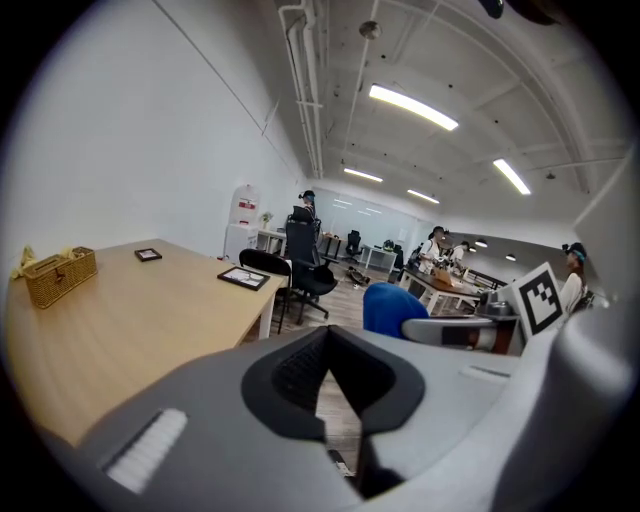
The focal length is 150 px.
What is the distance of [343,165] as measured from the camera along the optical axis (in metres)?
4.376

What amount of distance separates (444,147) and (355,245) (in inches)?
150.18

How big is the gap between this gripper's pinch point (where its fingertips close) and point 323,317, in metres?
1.801

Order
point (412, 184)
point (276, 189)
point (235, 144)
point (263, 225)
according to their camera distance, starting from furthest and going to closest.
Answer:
point (412, 184), point (276, 189), point (263, 225), point (235, 144)

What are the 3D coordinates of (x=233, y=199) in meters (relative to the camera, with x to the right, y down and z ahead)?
(-1.019, -0.653, 1.560)

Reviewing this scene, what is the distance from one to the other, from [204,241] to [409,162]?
5376 mm

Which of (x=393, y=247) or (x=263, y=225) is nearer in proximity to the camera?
(x=263, y=225)

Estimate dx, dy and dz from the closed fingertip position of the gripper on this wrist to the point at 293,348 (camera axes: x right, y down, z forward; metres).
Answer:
(-0.023, -0.002, -0.034)

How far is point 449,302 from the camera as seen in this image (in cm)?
337.6

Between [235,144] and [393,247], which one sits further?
[393,247]

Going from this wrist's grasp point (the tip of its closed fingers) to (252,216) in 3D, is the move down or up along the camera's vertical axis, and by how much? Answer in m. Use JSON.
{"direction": "up", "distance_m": 0.525}

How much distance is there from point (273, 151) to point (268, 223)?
123.2cm

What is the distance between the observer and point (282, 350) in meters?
0.072

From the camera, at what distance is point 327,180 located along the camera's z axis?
189.76 inches

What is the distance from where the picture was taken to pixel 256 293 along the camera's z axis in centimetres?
57.5

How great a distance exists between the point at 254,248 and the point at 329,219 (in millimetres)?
3525

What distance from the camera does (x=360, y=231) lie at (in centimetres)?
508.3

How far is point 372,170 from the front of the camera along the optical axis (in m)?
4.624

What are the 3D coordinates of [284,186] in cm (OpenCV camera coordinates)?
(-83.5, -157.7, 322.4)

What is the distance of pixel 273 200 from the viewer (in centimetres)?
280.5

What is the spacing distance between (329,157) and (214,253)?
4772mm

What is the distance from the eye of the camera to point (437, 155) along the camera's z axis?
117.81 inches

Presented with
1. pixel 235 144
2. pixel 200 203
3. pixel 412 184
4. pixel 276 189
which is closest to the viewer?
pixel 200 203

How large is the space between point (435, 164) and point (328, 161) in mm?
3371

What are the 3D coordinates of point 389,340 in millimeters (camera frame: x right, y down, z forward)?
(41, 51, 79)

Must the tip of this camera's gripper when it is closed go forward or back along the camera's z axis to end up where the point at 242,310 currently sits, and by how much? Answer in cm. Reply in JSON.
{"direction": "forward", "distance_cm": 33.9}

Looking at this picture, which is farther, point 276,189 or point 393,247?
point 393,247
